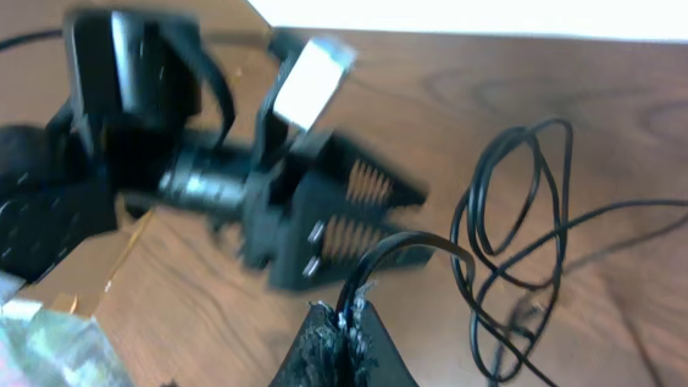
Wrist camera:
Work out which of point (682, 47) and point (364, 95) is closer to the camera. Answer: Point (682, 47)
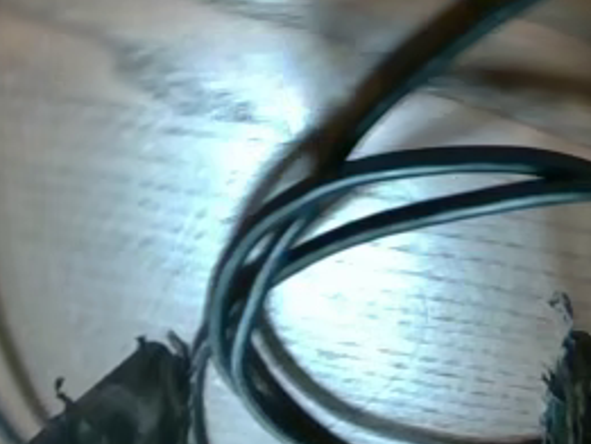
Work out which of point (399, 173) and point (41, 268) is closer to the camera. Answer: Point (399, 173)
